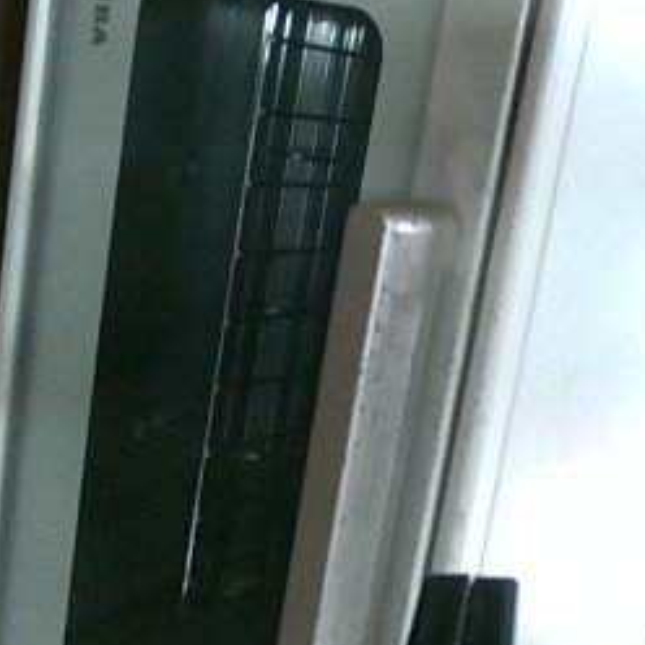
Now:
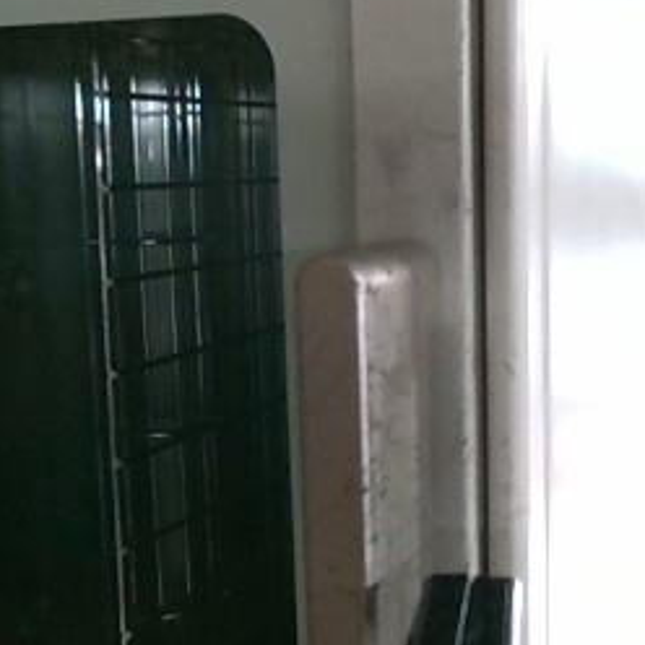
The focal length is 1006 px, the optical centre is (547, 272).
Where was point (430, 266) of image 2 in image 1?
[454, 227]
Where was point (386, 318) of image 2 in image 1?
[404, 256]
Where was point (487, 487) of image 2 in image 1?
[462, 399]
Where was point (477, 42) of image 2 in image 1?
[521, 70]
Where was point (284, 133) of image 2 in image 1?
[379, 104]
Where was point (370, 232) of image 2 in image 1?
[421, 191]
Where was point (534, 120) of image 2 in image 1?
[553, 136]
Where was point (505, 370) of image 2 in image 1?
[492, 317]
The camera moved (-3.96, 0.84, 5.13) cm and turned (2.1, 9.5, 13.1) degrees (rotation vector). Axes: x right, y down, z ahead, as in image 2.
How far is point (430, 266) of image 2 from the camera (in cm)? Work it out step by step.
Match in image 1: (454, 227)
Lens distortion: small
Without the rotation = (454, 227) rotated by (-2.1, -9.5, -13.1) degrees = (279, 305)
Parallax in x = 279 - 430 = -151 px
Pixels from centre = 279 - 547 = -268 px
Depth = (focal length · move right - pixels from centre · move ahead) / parallax = (1006 · (-3.96) - (-268) · 5.13) / (-151) = (-3983.76 - (-1374.84)) / (-151) = -2608.92 / (-151) = 17.3 cm
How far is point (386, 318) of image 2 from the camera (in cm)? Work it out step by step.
Match in image 1: (404, 256)
Lens distortion: small
Without the rotation = (404, 256) rotated by (-2.1, -9.5, -13.1) degrees = (234, 346)
Parallax in x = 234 - 386 = -152 px
Pixels from centre = 234 - 547 = -313 px
Depth = (focal length · move right - pixels from centre · move ahead) / parallax = (1006 · (-3.96) - (-313) · 5.13) / (-152) = (-3983.76 - (-1605.69)) / (-152) = -2378.07 / (-152) = 15.6 cm
